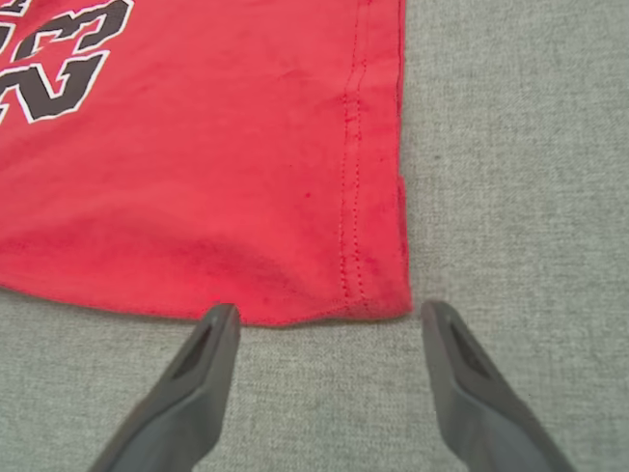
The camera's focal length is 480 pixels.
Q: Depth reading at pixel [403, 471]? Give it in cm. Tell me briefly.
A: 11.7 cm or so.
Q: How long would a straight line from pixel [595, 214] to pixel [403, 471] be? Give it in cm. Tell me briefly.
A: Just about 8.3 cm.
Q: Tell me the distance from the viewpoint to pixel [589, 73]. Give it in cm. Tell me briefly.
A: Looks like 14.5 cm.
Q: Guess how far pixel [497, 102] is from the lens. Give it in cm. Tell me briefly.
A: 15.0 cm or so.
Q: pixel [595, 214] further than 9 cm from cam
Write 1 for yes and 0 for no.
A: 1
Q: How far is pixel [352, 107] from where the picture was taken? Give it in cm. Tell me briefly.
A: Maybe 16.3 cm.
